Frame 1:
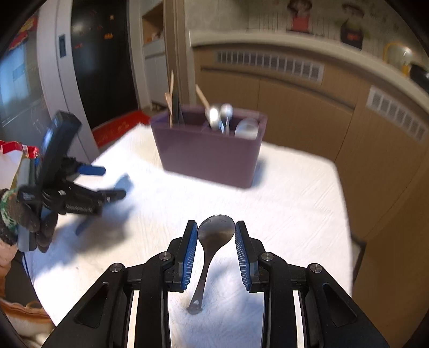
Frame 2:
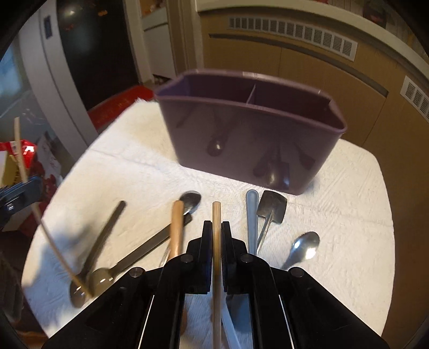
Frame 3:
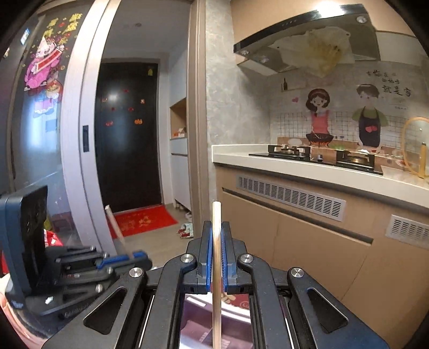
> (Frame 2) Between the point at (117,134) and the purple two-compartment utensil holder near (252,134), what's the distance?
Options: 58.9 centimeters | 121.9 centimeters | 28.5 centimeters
28.5 centimeters
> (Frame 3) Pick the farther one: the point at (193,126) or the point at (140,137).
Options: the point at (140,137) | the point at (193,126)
the point at (140,137)
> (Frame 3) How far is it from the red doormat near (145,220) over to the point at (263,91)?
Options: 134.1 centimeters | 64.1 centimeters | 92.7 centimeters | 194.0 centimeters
194.0 centimeters
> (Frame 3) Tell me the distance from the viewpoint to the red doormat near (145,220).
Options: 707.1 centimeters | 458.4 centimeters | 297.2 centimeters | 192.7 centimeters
192.7 centimeters
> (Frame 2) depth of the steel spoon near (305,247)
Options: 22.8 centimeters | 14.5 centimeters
14.5 centimeters
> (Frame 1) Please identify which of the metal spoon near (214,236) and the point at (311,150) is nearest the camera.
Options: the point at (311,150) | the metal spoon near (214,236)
the metal spoon near (214,236)
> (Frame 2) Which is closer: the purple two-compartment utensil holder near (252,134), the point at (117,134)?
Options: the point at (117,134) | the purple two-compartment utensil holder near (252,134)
the purple two-compartment utensil holder near (252,134)
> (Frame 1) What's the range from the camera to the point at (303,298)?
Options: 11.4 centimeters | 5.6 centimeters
5.6 centimeters
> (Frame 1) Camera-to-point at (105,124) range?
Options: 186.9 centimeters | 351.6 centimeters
186.9 centimeters
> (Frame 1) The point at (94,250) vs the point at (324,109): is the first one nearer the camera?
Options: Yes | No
Yes
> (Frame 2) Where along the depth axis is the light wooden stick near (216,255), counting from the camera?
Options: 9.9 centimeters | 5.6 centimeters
9.9 centimeters
